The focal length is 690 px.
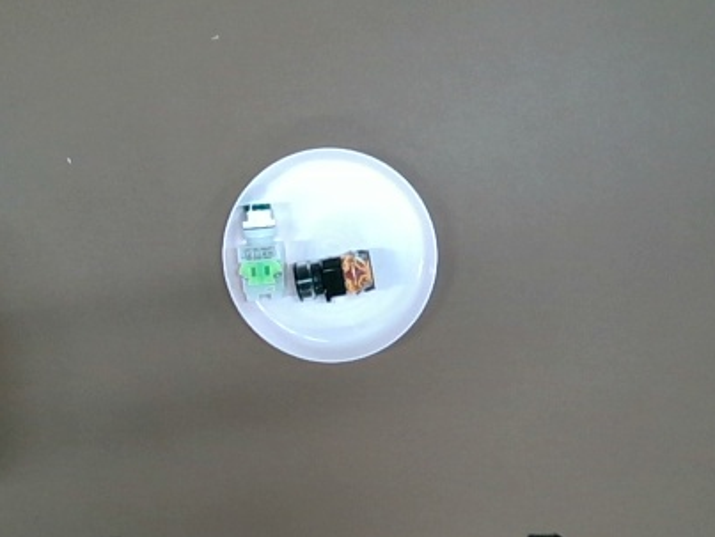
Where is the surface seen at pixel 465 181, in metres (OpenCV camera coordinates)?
(0.094, -0.075, 0.597)

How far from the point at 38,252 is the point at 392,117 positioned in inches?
13.26

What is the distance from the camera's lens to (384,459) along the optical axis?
24.65 inches

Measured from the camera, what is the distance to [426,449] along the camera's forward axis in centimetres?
62.4

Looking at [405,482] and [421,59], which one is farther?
[405,482]

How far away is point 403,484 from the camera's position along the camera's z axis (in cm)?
62.8

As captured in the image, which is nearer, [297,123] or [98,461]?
[297,123]

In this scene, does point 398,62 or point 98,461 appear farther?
point 98,461

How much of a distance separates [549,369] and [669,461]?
0.14 m

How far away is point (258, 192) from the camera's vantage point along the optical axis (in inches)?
23.23

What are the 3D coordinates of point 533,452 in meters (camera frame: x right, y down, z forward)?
(0.162, 0.170, 0.620)

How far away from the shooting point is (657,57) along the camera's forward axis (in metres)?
0.58

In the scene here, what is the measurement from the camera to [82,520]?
2.112ft

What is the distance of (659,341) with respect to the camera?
60.5 cm

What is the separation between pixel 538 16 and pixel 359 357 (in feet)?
1.07

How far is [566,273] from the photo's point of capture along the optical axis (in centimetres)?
60.2

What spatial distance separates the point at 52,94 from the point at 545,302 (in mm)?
466

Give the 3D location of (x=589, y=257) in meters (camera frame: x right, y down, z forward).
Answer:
(0.204, -0.009, 0.599)

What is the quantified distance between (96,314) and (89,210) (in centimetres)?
9.4

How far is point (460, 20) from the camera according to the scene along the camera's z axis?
58.3 centimetres

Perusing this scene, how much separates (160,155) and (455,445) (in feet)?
1.21
